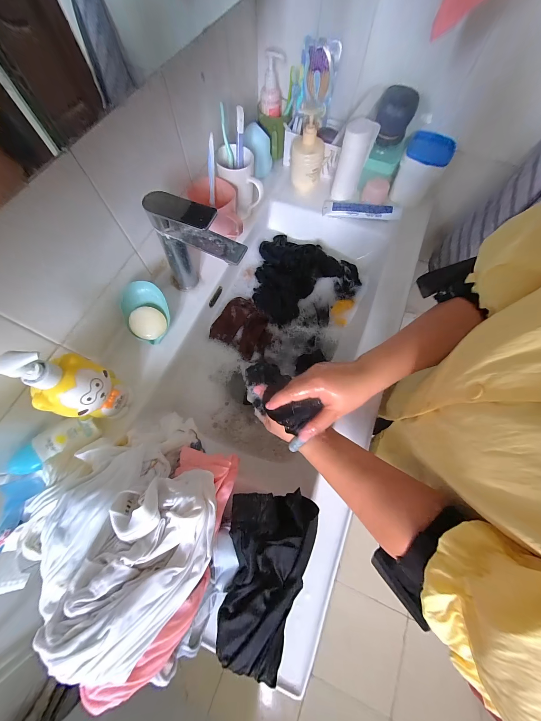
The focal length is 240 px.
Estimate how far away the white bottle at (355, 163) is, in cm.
55.1
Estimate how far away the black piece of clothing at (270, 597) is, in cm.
30.1
